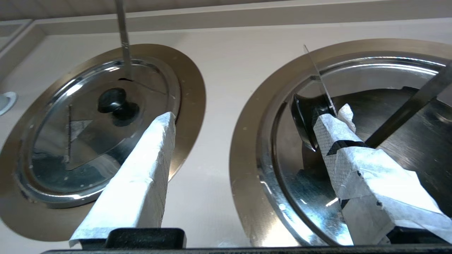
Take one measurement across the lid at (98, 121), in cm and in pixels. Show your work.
Physical span ≈ 22.4 cm
Opposite edges: (26, 196), (154, 65)
Apparent span = sqrt((154 - 26)^2 + (196 - 65)^2) = 183 px
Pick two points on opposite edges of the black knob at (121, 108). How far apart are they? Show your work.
Physical span ≈ 5.5 cm
Opposite edges: (102, 93), (134, 118)
Apparent span = sqrt((134 - 102)^2 + (118 - 93)^2) = 41 px
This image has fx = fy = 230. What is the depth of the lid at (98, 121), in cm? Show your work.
Depth = focal length * physical span / apparent span = 230 * 22.4 / 183 = 28.2 cm
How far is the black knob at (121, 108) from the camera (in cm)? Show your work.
Depth = focal length * physical span / apparent span = 230 * 5.5 / 41 = 30.9 cm
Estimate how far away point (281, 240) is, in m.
0.18
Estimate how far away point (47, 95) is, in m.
0.35
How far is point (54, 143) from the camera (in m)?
0.28
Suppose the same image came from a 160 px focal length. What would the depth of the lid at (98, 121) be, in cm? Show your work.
Depth = focal length * physical span / apparent span = 160 * 22.4 / 183 = 19.6 cm
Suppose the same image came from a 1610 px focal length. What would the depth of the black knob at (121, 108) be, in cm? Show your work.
Depth = focal length * physical span / apparent span = 1610 * 5.5 / 41 = 216.0 cm
